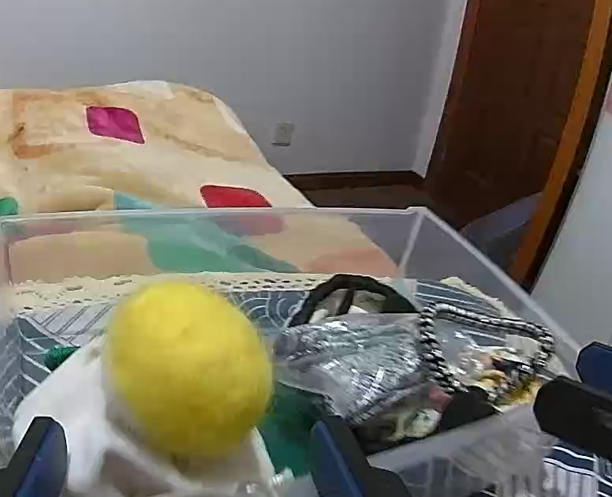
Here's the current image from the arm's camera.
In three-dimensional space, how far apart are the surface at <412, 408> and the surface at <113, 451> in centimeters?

~11 cm

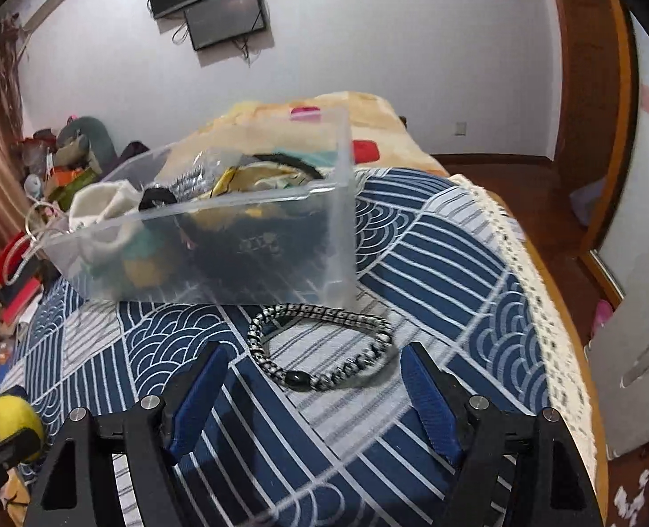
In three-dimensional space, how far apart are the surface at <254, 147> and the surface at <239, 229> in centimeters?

~16 cm

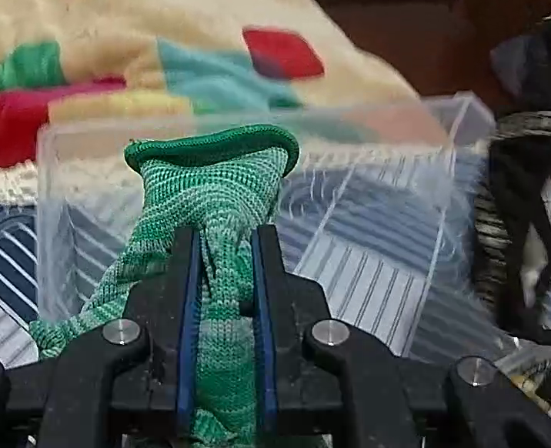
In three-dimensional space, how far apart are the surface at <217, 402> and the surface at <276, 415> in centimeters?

~3 cm

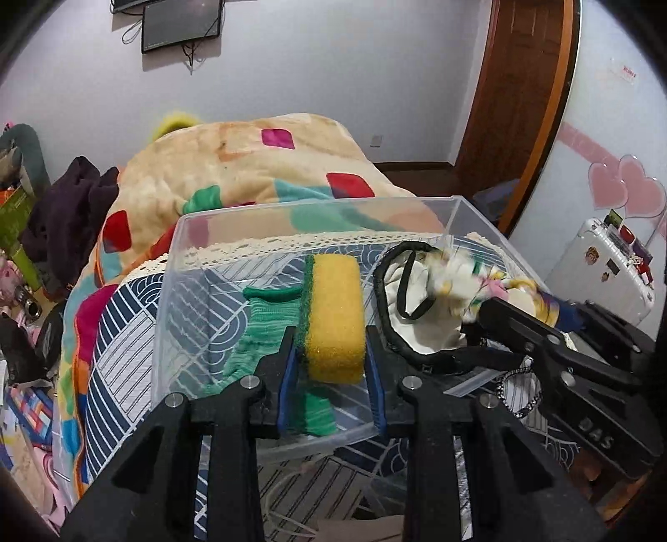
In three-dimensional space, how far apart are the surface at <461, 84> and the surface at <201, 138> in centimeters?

~201 cm

